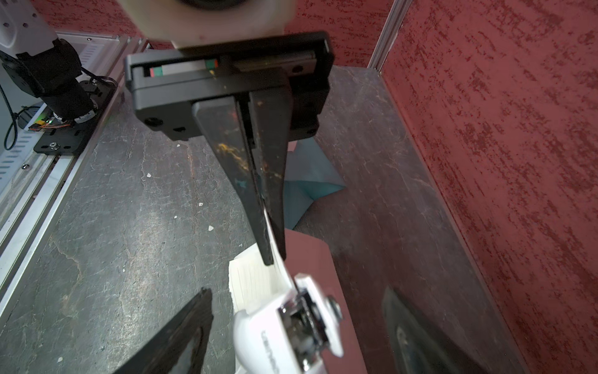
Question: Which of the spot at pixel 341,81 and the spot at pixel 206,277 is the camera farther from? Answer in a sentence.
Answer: The farther one is the spot at pixel 341,81.

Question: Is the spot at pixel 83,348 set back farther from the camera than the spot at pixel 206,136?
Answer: Yes.

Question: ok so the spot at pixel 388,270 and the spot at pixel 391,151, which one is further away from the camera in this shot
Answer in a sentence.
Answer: The spot at pixel 391,151 is deeper.

